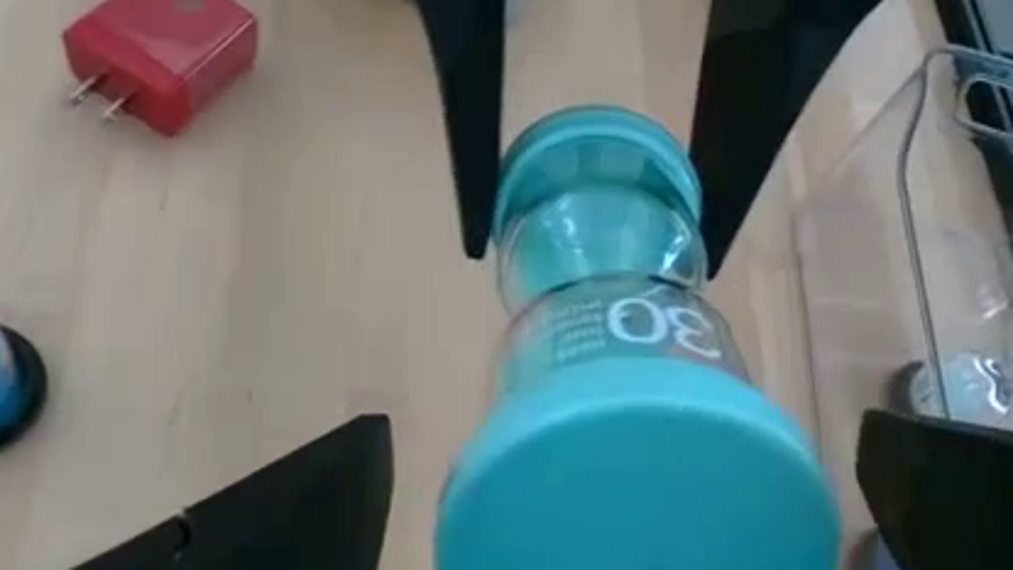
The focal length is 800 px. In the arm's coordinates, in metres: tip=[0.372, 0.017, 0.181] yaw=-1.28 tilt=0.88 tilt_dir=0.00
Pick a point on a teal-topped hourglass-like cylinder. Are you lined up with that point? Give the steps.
Teal-topped hourglass-like cylinder: at (639, 527)
Where the gripper would land, going straight down: (637, 451)
Gap right in the image ≈ -0.011 m
Gap up in the image ≈ -0.016 m
Image right, in the arm's axes = (cos(yaw), sin(yaw)) = (cos(-1.28), sin(-1.28)) = (0.287, -0.958)
Image up, in the arm's axes = (-sin(yaw), cos(yaw)) = (0.958, 0.287)
Move = gap right * image right + gap up * image up = -0.011 * (0.287, -0.958) + (-0.016) * (0.958, 0.287) = (-0.018, 0.006) m
New position = tip + move = (0.372, 0.017) + (-0.018, 0.006) = (0.354, 0.023) m
Distance to move = sqrt((-0.018)^2 + 0.006^2) = 0.019 m
Lined up (within 0.02 m)? 0.019 < 0.02, so yes
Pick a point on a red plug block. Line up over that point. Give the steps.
Red plug block: at (160, 47)
Where the gripper would land, going straight down: (637, 451)
Gap right in the image ≈ -0.115 m
Gap up in the image ≈ 0.192 m
Image right, in the arm's axes = (cos(yaw), sin(yaw)) = (cos(-1.28), sin(-1.28)) = (0.287, -0.958)
Image up, in the arm's axes = (-sin(yaw), cos(yaw)) = (0.958, 0.287)
Move = gap right * image right + gap up * image up = -0.115 * (0.287, -0.958) + 0.192 * (0.958, 0.287) = (0.151, 0.165) m
New position = tip + move = (0.372, 0.017) + (0.151, 0.165) = (0.523, 0.182) m
Distance to move = sqrt(0.151^2 + 0.165^2) = 0.224 m
Lined up to begin with (within 0.02 m)? 0.224 >= 0.02, so no
